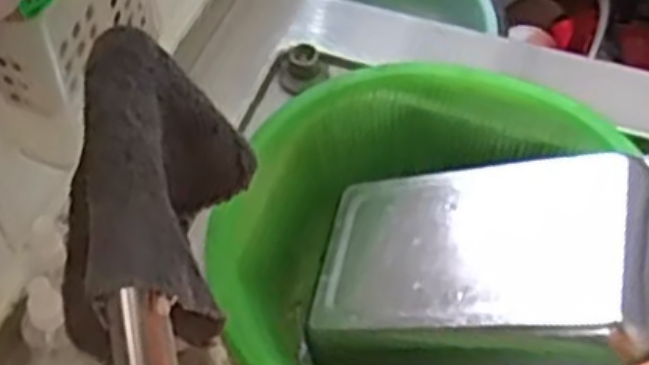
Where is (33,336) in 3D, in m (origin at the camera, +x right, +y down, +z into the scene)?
(-0.185, 0.098, 0.604)

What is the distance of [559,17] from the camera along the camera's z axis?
3.599ft

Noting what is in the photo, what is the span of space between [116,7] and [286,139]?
255 mm

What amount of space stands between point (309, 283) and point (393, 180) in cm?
11.8

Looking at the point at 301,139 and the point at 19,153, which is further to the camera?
the point at 301,139

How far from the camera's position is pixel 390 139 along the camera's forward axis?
0.863 metres

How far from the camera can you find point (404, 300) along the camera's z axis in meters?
0.762

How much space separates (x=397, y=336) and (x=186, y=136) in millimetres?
371

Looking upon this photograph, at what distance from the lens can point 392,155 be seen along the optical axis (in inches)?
34.06

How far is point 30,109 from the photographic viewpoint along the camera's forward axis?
1.942 feet

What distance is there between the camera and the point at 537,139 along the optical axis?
0.839 m

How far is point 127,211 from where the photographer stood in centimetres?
35.4

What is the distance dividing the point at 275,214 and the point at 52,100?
11.25 inches

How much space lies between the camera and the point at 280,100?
86.5 centimetres

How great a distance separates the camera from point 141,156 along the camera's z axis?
14.48 inches

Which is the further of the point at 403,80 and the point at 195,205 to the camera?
the point at 403,80

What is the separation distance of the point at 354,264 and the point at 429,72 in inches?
7.14

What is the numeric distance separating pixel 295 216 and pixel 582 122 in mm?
255

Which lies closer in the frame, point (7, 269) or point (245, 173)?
point (245, 173)

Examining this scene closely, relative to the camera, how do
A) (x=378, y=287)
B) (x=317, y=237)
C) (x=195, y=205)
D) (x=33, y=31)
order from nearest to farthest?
(x=195, y=205), (x=33, y=31), (x=378, y=287), (x=317, y=237)

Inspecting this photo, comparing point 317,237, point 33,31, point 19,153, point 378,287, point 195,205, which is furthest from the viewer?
point 317,237

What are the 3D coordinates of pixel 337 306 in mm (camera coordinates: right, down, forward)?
(10, 100, 786)

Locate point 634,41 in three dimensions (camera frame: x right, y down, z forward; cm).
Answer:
(39.2, -18.1, 124.7)
